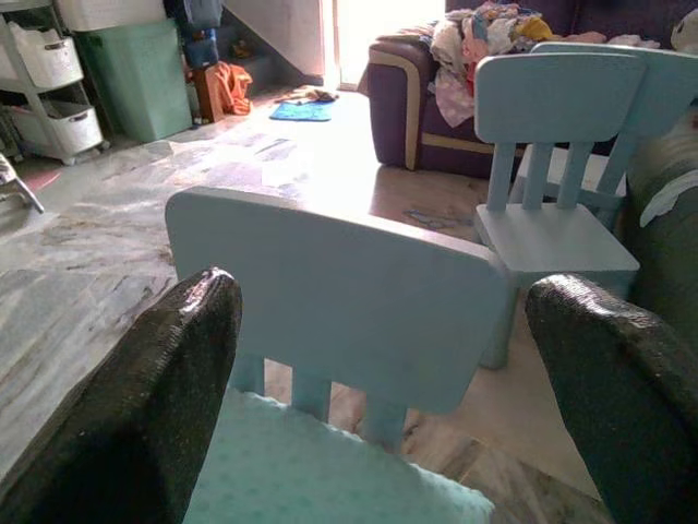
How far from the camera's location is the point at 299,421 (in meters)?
0.47

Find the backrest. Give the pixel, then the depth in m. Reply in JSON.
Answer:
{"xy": [339, 296], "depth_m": 0.455}

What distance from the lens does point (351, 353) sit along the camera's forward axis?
479 millimetres

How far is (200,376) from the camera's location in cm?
7.7

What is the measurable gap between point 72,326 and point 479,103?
4.115 feet

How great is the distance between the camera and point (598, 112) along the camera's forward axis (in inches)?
41.26

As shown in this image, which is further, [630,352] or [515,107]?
[515,107]

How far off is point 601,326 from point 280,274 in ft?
1.36

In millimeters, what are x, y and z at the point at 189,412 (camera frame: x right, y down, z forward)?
(-26, 25, 72)

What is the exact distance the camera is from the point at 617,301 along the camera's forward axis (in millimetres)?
80

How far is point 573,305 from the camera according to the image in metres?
0.09

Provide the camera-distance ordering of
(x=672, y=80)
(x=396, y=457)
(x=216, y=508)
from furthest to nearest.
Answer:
(x=672, y=80), (x=396, y=457), (x=216, y=508)

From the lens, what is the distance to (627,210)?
47.66 inches

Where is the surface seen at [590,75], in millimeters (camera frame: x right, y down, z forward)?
(544, -408, 994)

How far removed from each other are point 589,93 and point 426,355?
2.901ft

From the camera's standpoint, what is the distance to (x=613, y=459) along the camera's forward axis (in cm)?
7.5

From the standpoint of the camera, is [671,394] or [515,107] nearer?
[671,394]

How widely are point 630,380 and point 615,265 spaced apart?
105.1 cm
